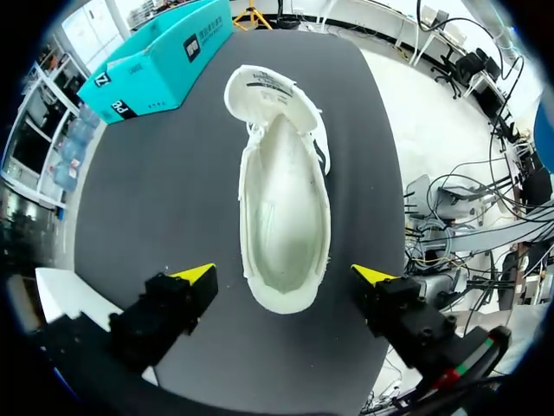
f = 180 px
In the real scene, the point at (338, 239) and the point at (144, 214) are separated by 29.8 cm, point to point.
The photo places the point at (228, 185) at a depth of 24.5 cm.
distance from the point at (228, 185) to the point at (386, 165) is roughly 24.7 cm
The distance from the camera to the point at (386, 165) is 25.8 cm.
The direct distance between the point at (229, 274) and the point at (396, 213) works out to 25.3 cm.
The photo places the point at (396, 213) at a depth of 23.9 cm.
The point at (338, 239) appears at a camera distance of 22.8 cm.
